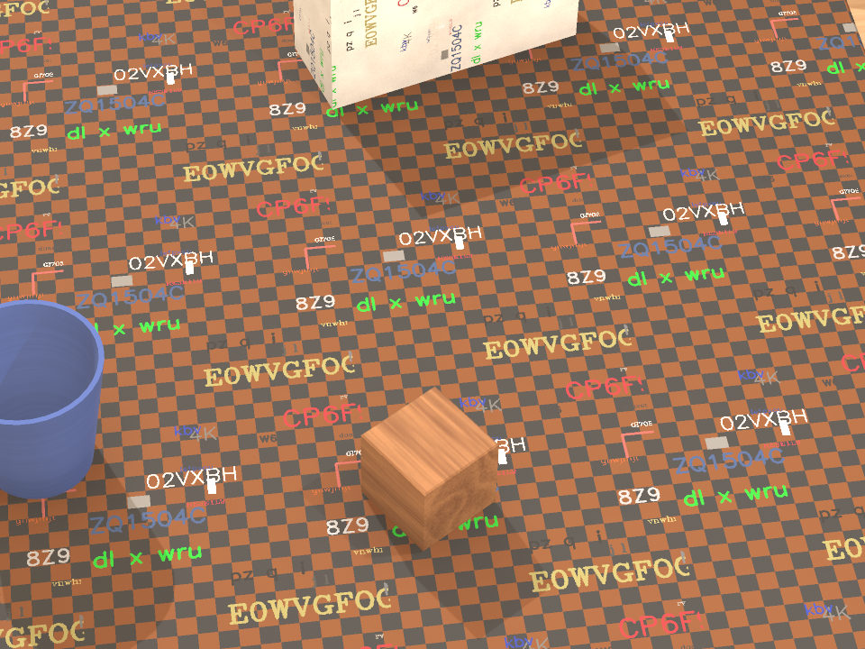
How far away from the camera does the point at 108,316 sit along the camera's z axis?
1421 mm

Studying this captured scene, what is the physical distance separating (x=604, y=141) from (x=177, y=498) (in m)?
0.38

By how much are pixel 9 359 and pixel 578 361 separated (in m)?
0.33

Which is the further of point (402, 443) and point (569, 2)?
point (569, 2)

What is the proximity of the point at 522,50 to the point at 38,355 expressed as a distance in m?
0.41

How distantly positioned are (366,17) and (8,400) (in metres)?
0.33

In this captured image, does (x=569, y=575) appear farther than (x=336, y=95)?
No

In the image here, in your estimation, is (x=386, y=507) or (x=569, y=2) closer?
(x=386, y=507)

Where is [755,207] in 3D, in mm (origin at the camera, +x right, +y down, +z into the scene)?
(199, -72, 1487)

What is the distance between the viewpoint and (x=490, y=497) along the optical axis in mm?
1332

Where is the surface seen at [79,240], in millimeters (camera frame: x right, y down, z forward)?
(-213, -51, 1460)

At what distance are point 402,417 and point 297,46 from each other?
35.0 centimetres

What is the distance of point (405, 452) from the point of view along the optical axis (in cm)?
129.4

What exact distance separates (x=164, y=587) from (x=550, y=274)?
0.31 metres

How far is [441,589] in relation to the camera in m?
1.30

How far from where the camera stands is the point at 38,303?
1317 millimetres

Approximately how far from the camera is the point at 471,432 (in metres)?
1.30

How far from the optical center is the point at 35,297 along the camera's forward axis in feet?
4.69

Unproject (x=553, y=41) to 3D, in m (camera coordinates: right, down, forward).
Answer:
(0.079, -0.185, 1.578)

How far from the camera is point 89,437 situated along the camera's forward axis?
131.8 cm

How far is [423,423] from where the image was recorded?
1307mm
